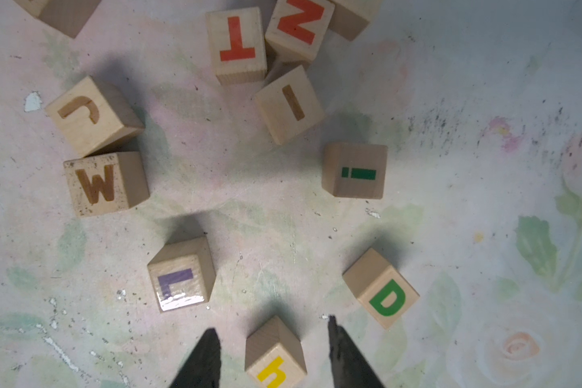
If the gripper drifted off the light-wood letter block located at (182,272) and ended up over the small light-wood letter cube located at (378,286), which way did it drift, right or left?
A. right
B. left
A

To get the light-wood letter block located at (182,272) out of the picture by the shortest sideways route, do I slide it left or right?
A. left
B. right
A

